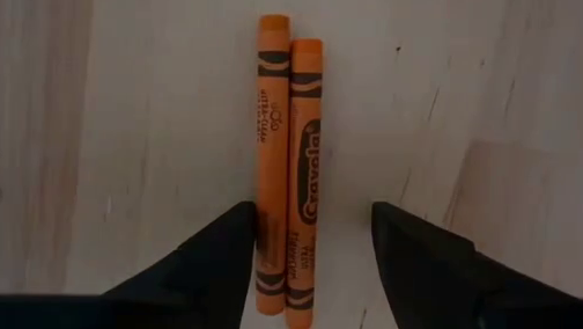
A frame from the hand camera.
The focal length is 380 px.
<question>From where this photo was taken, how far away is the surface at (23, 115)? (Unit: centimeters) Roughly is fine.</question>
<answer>Approximately 10 cm</answer>
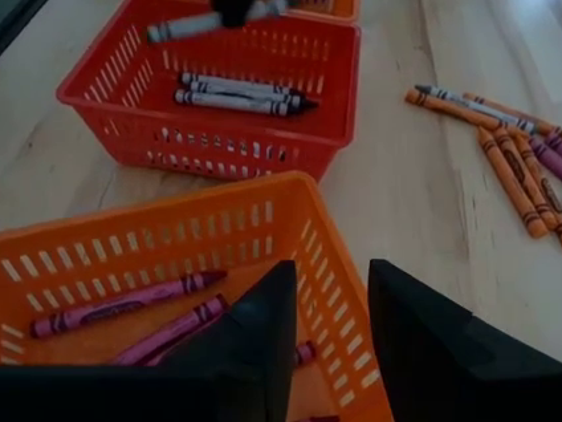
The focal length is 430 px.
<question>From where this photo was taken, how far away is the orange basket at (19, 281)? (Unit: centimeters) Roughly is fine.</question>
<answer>Approximately 19 cm</answer>
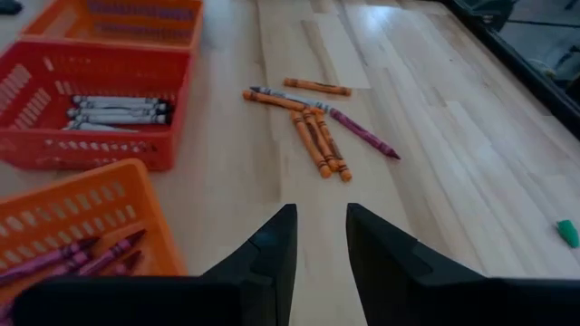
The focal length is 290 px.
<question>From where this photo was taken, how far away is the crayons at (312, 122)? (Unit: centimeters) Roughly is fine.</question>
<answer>Approximately 31 cm</answer>
